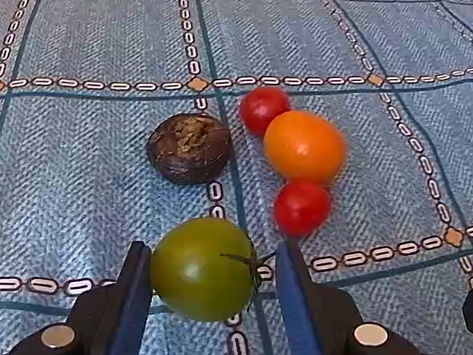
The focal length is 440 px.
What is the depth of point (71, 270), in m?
0.173
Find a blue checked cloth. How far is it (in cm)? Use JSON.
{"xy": [77, 42], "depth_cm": 28.1}
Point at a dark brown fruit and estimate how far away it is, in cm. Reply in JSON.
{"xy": [188, 148], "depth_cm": 20.5}
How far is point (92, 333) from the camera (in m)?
0.082
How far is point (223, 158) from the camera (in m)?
0.213
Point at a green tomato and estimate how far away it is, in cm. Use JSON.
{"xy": [203, 268], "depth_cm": 10.7}
